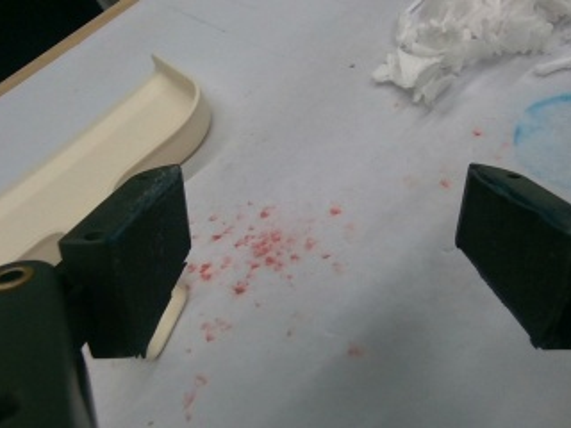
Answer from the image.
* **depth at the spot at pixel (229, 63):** 10.2 in
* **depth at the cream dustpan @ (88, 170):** 9.5 in
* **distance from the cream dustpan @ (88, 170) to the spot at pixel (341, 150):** 6.2 in
